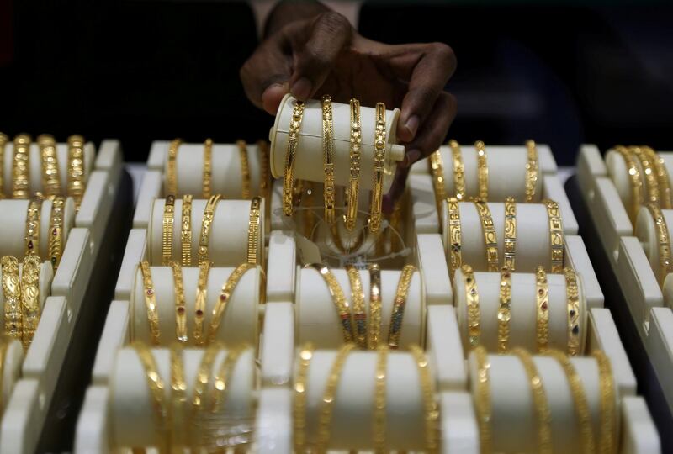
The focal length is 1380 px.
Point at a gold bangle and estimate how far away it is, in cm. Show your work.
Position in the image: (378, 168)
Edge pixels: (374, 232), (381, 102)
Span in pixels = √((381 − 374)² + (232 − 102)²) = 130 px
Real span ≈ 6.7 cm
Depth = focal length × real span ÷ span in pixels = 1380 × 6.7 ÷ 130 = 71.1 cm
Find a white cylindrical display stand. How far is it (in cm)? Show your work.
Position in the image: (341, 143)
Edge pixels: (269, 136), (404, 151)
Span in pixels = √((404 − 269)² + (151 − 136)²) = 136 px
Real span ≈ 6.9 cm
Depth = focal length × real span ÷ span in pixels = 1380 × 6.9 ÷ 136 = 70.0 cm
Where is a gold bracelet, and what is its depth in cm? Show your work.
Position in the image: (353, 168)
Edge pixels: (350, 230), (355, 99)
Span in pixels = √((355 − 350)² + (230 − 99)²) = 131 px
Real span ≈ 6.8 cm
Depth = focal length × real span ÷ span in pixels = 1380 × 6.8 ÷ 131 = 71.6 cm
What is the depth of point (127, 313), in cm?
68.2
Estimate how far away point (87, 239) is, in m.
0.734
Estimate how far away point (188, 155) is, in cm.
78.5
